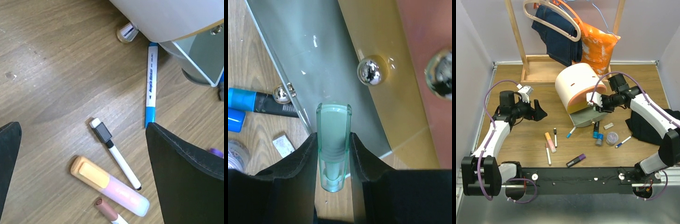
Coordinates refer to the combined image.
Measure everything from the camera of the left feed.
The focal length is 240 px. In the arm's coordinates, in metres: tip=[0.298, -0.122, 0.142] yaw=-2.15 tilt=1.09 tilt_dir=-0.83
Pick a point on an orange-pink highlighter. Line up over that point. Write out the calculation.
Orange-pink highlighter: pixel (109, 186)
Going straight down, the gripper lands at: (37, 131)
Offset right in the picture: about 0.083 m
Offset up in the picture: about -0.064 m
Picture right, in the arm's axes = (cos(yaw), sin(yaw)) = (cos(-2.15), sin(-2.15)) = (-0.547, -0.837)
Picture up, in the arm's axes = (-sin(yaw), cos(yaw)) = (0.837, -0.547)
Move = offset right * picture right + offset up * picture up = 0.083 * (-0.547, -0.837) + (-0.064) * (0.837, -0.547) = (-0.099, -0.034) m
Target = tip + move = (0.298, -0.122) + (-0.099, -0.034) = (0.199, -0.156) m
Distance to move = sqrt((-0.099)^2 + (-0.034)^2) = 0.105 m
Lined up before moving (within 0.02 m)? 0.105 >= 0.02, so no
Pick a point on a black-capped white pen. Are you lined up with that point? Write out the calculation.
Black-capped white pen: pixel (114, 153)
Going straight down, the gripper lands at: (37, 131)
Offset right in the picture: about 0.095 m
Offset up in the picture: about -0.026 m
Picture right, in the arm's axes = (cos(yaw), sin(yaw)) = (cos(-2.15), sin(-2.15)) = (-0.547, -0.837)
Picture up, in the arm's axes = (-sin(yaw), cos(yaw)) = (0.837, -0.547)
Move = offset right * picture right + offset up * picture up = 0.095 * (-0.547, -0.837) + (-0.026) * (0.837, -0.547) = (-0.074, -0.065) m
Target = tip + move = (0.298, -0.122) + (-0.074, -0.065) = (0.224, -0.187) m
Distance to move = sqrt((-0.074)^2 + (-0.065)^2) = 0.098 m
Lined up (within 0.02 m)? 0.098 >= 0.02, so no
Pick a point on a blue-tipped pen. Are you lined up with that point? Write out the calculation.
Blue-tipped pen: pixel (151, 91)
Going straight down, the gripper lands at: (37, 131)
Offset right in the picture: about 0.152 m
Offset up in the picture: about 0.055 m
Picture right, in the arm's axes = (cos(yaw), sin(yaw)) = (cos(-2.15), sin(-2.15)) = (-0.547, -0.837)
Picture up, in the arm's axes = (-sin(yaw), cos(yaw)) = (0.837, -0.547)
Move = offset right * picture right + offset up * picture up = 0.152 * (-0.547, -0.837) + 0.055 * (0.837, -0.547) = (-0.037, -0.157) m
Target = tip + move = (0.298, -0.122) + (-0.037, -0.157) = (0.261, -0.279) m
Distance to move = sqrt((-0.037)^2 + (-0.157)^2) = 0.161 m
Lined up (within 0.02 m)? 0.161 >= 0.02, so no
